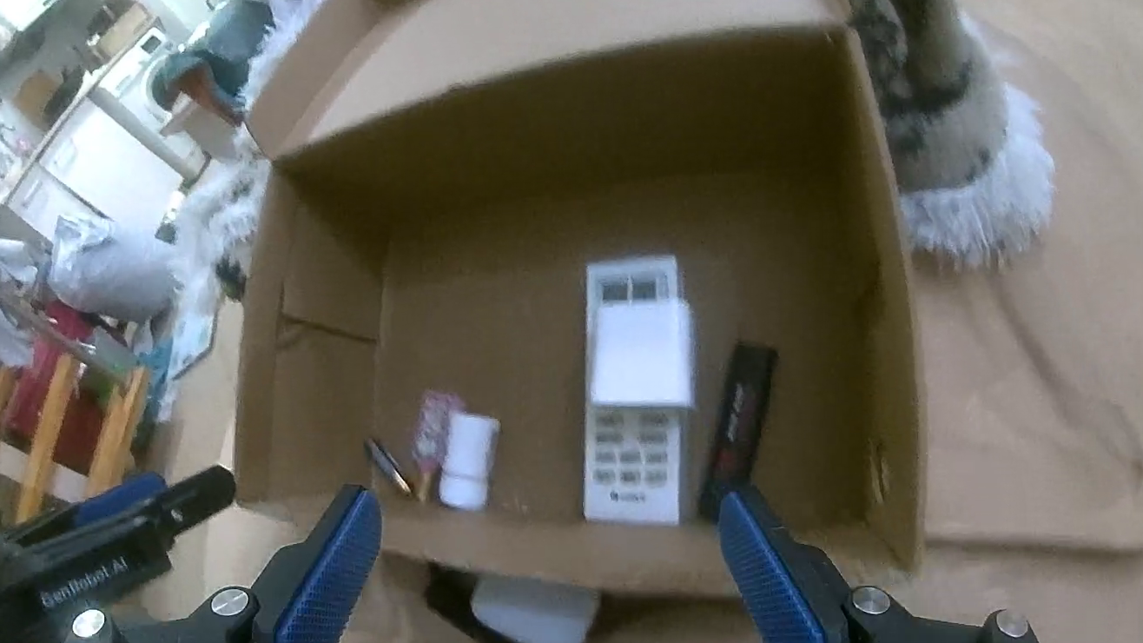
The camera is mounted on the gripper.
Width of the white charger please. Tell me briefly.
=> The white charger: about 1.6 inches.
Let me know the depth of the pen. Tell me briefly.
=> Roughly 11.7 inches from the viewpoint.
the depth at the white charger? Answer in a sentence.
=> The white charger sits about 8.2 inches away.
